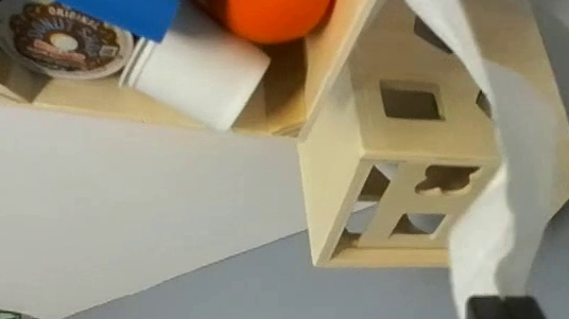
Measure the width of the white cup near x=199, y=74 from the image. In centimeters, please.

4.0

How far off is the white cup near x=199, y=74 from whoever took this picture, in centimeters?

28.8

